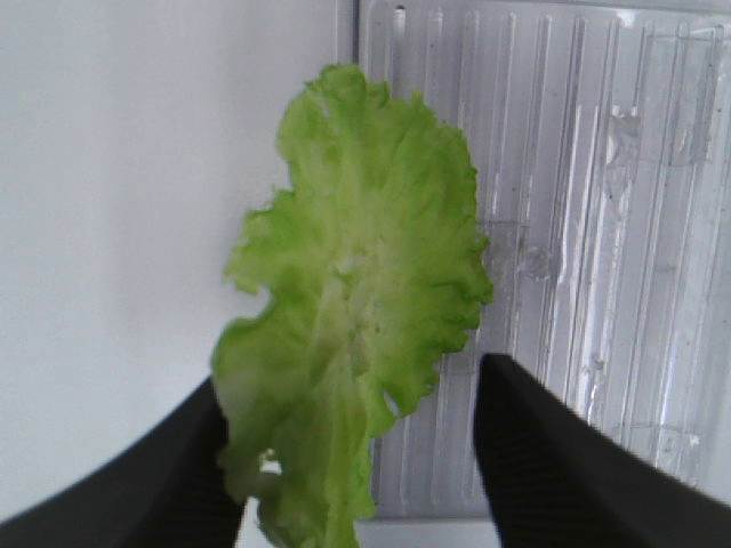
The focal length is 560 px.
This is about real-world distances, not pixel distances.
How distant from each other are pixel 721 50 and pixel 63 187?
20.4cm

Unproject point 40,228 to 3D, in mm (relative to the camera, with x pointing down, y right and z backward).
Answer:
(-6, -96, -169)

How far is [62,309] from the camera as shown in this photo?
174 mm

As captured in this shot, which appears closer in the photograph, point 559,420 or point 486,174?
point 559,420

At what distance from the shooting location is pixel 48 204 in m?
0.168

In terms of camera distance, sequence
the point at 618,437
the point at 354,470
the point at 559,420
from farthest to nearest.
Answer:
the point at 618,437 → the point at 354,470 → the point at 559,420

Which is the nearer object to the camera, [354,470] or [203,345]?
[354,470]

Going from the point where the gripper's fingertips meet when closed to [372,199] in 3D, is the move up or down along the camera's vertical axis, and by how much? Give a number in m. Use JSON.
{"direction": "up", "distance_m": 0.043}

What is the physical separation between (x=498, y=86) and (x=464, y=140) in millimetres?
23

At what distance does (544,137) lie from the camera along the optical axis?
0.177m

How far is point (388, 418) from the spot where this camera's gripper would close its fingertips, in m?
0.064

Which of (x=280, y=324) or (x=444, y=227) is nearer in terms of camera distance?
(x=280, y=324)

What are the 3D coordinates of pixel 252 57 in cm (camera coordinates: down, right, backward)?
(-5.6, -3.2, -16.6)

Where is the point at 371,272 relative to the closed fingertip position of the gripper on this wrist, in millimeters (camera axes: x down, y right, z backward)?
(-26, 2, -16)

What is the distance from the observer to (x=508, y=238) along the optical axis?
0.599ft

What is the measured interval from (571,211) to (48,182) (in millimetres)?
160

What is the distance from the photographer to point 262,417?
0.090 meters

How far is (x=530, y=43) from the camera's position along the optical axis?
17.2cm

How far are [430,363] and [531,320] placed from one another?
0.123 ft

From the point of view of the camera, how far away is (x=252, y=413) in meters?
0.089

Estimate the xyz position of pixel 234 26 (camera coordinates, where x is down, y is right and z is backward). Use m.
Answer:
(-0.064, -0.037, -0.164)

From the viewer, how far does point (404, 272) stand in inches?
6.25

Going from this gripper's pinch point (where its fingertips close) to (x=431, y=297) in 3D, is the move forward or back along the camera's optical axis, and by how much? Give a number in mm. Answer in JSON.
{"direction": "forward", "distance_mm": 51}

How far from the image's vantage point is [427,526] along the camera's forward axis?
19.9cm

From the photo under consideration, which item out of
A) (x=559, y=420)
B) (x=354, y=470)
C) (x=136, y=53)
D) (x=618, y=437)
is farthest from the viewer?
(x=618, y=437)

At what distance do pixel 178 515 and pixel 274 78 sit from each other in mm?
126

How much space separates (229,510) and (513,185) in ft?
0.411
